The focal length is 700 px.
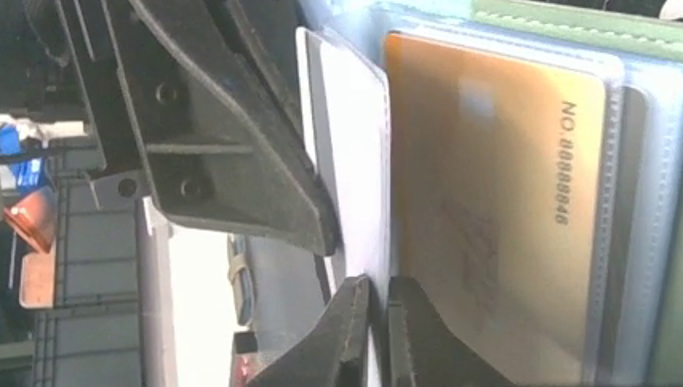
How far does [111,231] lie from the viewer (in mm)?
2807

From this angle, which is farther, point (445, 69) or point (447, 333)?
point (445, 69)

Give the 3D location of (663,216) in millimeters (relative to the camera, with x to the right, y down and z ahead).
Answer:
(54, 4, 112)

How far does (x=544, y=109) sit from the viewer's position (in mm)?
126

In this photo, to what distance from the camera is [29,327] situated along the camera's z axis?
249.6 cm

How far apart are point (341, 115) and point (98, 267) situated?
271.4 centimetres

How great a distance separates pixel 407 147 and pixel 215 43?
0.063 meters

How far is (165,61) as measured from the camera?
0.677 ft

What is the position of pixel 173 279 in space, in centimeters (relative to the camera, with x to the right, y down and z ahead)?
(-63.6, 32.7, 269.7)

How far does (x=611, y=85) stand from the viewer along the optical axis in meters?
0.115

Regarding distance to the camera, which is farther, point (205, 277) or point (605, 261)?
point (205, 277)

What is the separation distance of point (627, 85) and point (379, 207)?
0.156 feet

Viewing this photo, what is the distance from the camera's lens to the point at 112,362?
2435 mm

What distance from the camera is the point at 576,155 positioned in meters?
0.122

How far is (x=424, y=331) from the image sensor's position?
0.103 metres

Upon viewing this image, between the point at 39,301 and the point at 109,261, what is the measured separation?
0.930 feet

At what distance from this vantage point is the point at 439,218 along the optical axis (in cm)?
15.2

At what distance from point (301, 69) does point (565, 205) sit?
83 millimetres

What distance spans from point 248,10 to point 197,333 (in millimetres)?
2479

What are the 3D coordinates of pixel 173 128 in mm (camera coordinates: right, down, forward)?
(-49, -19, 210)

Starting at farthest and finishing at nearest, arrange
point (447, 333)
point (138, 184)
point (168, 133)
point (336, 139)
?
point (138, 184) > point (168, 133) > point (336, 139) > point (447, 333)

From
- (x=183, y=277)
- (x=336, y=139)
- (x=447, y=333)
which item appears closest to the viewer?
(x=447, y=333)

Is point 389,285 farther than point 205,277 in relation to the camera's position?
No
